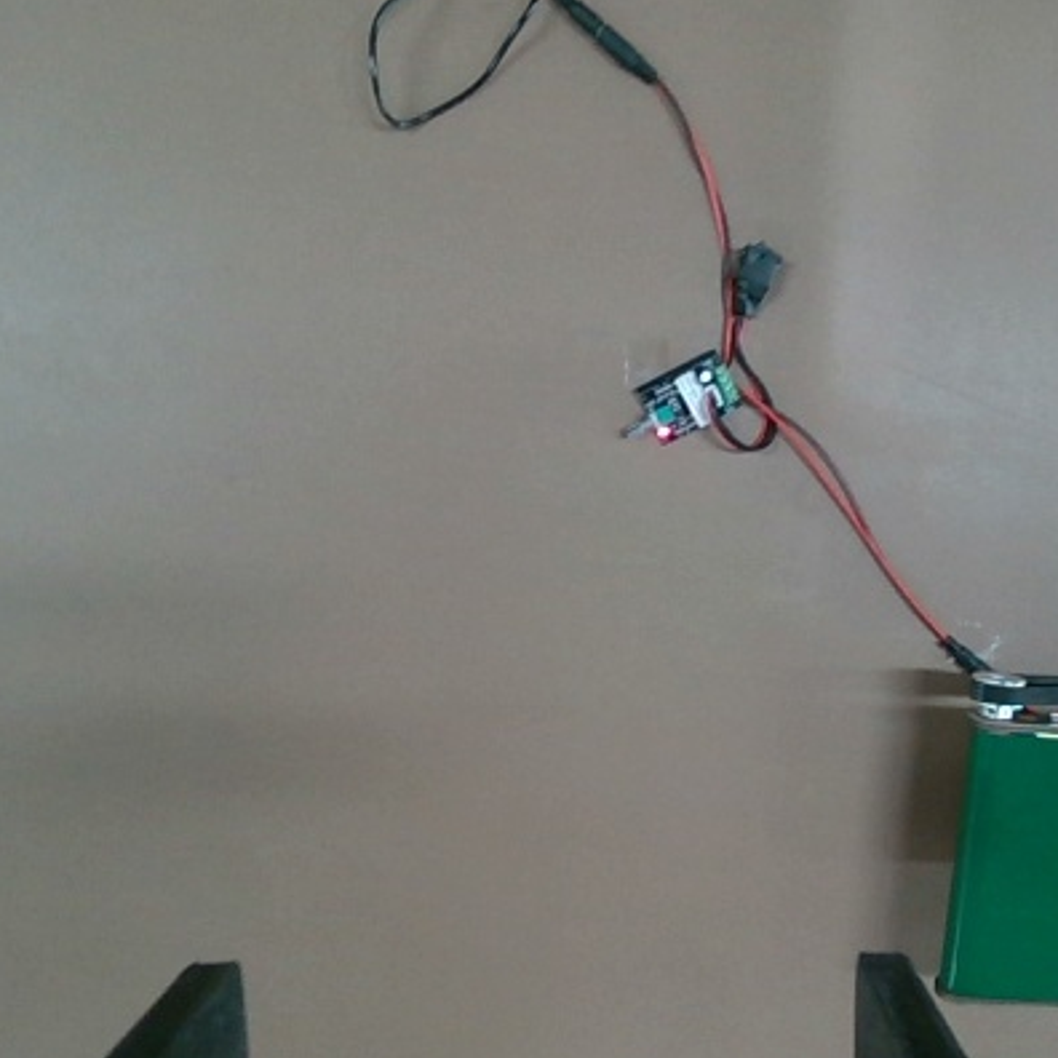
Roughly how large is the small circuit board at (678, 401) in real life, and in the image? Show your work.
Physical size ≈ 6.3 cm
Edge pixels: (628, 427), (731, 376)
Apparent size = √((731 − 628)² + (427 − 376)²) = 115 px
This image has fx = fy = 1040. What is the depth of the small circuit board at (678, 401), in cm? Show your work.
Depth = focal length × physical size ÷ apparent size = 1040 × 6.3 ÷ 115 = 57.0 cm
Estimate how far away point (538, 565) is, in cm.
58.5
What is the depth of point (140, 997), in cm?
59.9
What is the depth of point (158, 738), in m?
0.581
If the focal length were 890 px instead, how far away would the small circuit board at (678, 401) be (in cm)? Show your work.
Depth = focal length × physical size ÷ apparent size = 890 × 6.3 ÷ 115 = 48.8 cm
